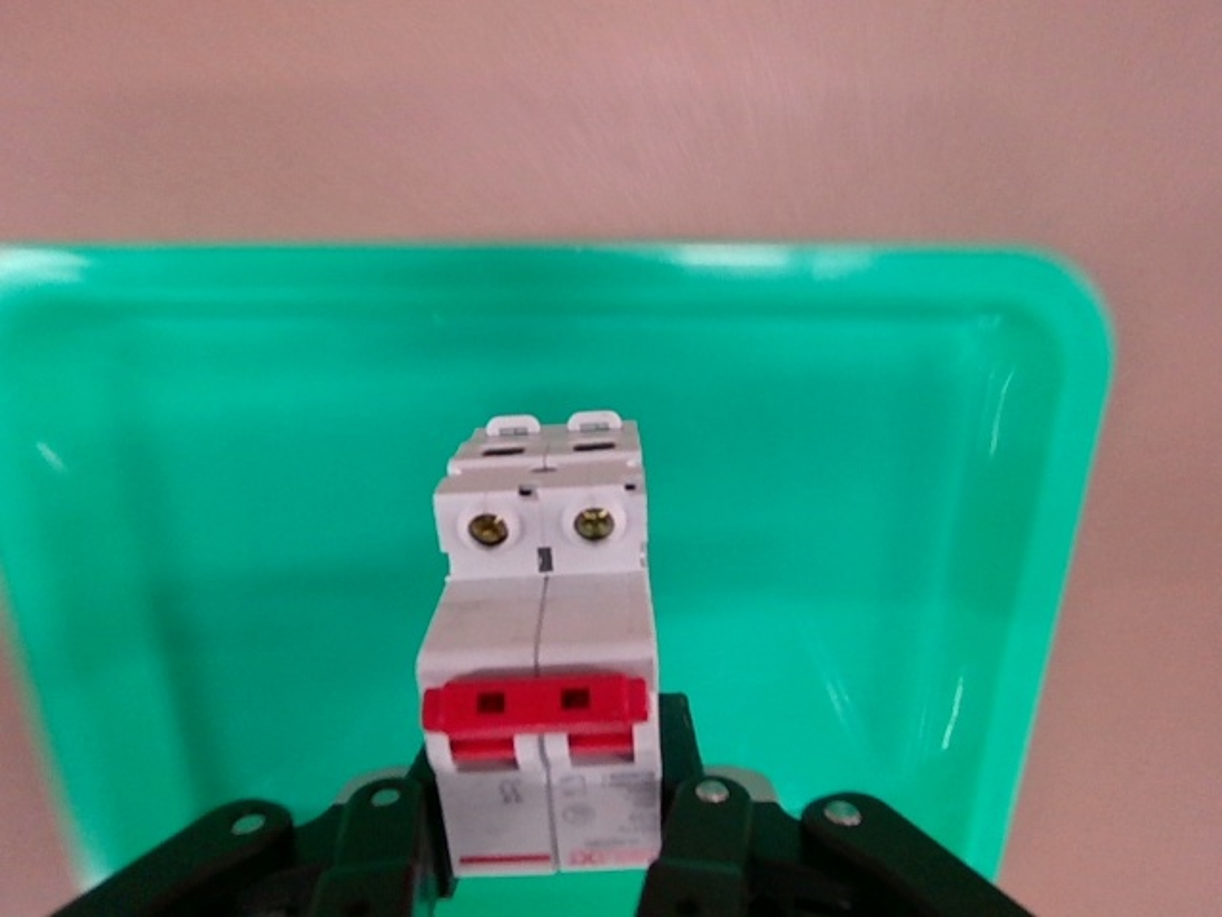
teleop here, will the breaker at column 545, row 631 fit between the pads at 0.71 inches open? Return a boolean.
False

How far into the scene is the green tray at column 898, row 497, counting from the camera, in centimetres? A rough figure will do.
25

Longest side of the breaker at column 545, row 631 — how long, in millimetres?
88

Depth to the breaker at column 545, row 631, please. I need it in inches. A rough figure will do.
5

